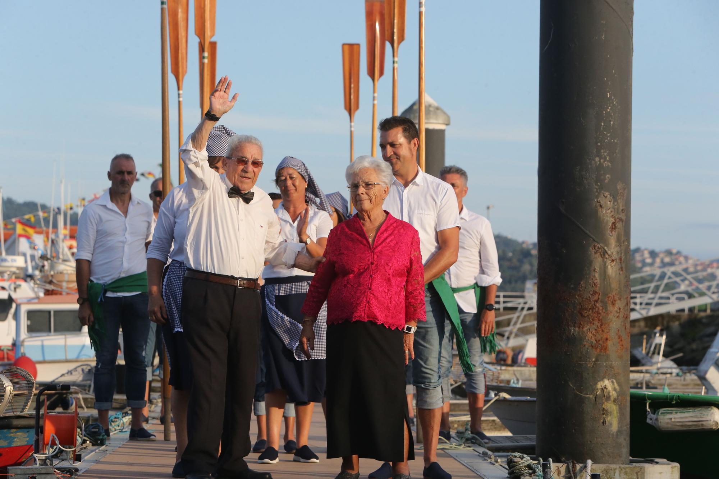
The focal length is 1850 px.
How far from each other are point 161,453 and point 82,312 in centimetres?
191

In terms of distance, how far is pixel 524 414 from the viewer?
59.8ft

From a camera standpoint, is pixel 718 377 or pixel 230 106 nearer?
pixel 230 106

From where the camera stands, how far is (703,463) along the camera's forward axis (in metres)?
13.8

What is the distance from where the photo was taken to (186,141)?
957 cm

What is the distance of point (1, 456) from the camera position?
1050 cm

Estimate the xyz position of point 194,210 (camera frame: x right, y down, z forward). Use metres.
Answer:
(-0.87, -0.15, 9.82)

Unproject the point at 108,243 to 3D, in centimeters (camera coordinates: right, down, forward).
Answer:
(-191, 3, 1408)

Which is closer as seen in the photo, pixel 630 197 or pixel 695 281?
pixel 630 197

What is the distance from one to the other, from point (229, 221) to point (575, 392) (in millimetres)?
2082

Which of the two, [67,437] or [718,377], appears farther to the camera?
[718,377]

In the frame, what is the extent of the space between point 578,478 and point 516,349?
154 ft

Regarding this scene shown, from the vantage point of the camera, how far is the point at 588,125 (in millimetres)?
9913

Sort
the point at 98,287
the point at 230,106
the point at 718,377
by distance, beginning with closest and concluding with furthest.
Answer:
the point at 230,106 < the point at 98,287 < the point at 718,377

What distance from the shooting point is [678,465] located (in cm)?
1059

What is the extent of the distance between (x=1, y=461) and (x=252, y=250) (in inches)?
77.3

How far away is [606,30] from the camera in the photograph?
9851mm

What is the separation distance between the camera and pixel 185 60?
660 inches

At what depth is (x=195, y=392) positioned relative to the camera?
965cm

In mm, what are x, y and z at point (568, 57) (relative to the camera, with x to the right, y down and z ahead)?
(1121, -977, 9945)

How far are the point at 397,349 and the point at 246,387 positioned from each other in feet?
3.29

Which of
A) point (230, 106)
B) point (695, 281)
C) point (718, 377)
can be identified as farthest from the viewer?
point (695, 281)

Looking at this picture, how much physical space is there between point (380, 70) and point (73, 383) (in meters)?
10.4
